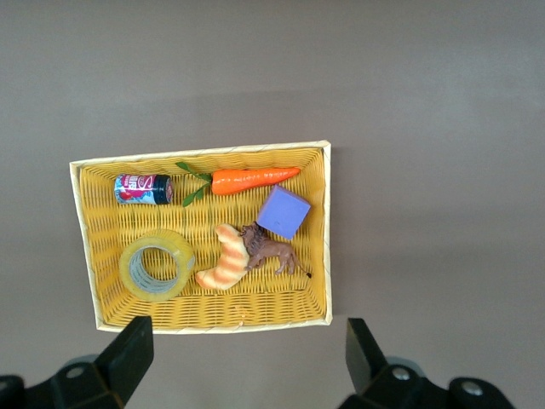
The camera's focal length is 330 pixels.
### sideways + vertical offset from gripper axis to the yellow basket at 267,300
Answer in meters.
right by 0.003 meters, down by 0.149 meters

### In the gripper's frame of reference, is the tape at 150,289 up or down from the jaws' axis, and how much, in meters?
down by 0.123 meters

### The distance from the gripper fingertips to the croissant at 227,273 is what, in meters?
roughly 0.389 meters

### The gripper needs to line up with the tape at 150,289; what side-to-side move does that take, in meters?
left by 0.193 meters

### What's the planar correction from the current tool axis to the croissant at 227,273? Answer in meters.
left by 0.063 meters, down by 0.095 meters

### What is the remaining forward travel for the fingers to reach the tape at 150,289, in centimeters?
roughly 37.5 centimeters

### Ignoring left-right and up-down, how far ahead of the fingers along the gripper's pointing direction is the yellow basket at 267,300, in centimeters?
roughly 39.1 centimeters

